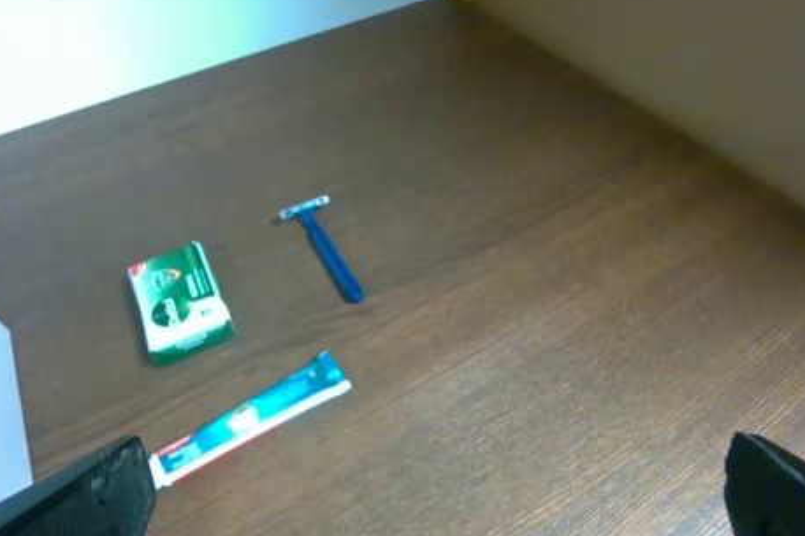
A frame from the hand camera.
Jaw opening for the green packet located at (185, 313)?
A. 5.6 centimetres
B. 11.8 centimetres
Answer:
A
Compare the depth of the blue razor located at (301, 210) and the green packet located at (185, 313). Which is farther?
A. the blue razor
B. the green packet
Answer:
A
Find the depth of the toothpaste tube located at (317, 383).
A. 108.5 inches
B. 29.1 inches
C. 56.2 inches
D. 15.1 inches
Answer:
D
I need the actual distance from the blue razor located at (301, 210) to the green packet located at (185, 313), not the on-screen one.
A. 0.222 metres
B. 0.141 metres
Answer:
B
